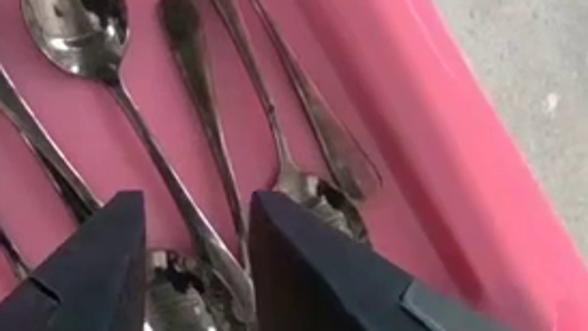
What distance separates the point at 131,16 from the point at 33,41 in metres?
0.042

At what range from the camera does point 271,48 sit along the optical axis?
0.929 feet

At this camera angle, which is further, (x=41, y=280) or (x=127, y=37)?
(x=127, y=37)

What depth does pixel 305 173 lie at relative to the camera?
27.6cm

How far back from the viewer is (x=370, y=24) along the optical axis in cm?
26.5

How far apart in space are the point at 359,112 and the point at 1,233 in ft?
0.480

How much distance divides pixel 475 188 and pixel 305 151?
62 millimetres

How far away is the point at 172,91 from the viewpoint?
0.878ft

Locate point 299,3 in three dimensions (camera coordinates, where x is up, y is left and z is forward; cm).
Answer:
(6.6, -0.1, 28.6)

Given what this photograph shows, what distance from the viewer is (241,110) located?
27.7 centimetres

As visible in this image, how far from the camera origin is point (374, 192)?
289 mm

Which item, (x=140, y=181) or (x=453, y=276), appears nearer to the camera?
(x=140, y=181)

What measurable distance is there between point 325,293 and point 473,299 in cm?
22.6

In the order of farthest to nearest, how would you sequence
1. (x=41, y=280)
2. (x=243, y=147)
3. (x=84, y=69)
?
(x=243, y=147), (x=84, y=69), (x=41, y=280)

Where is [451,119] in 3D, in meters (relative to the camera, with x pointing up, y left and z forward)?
(0.017, -0.053, 0.261)

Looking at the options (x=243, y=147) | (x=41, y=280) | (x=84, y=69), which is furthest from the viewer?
(x=243, y=147)

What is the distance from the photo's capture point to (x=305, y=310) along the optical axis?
8.5 centimetres

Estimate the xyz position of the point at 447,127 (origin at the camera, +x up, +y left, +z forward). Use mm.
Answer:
(14, -53, 264)

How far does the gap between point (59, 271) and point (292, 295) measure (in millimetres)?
29

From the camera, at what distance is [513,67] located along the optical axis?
1455mm

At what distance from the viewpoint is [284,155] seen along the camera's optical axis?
0.277m

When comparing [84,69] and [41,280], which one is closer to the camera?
[41,280]

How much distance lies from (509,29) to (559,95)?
0.163 meters
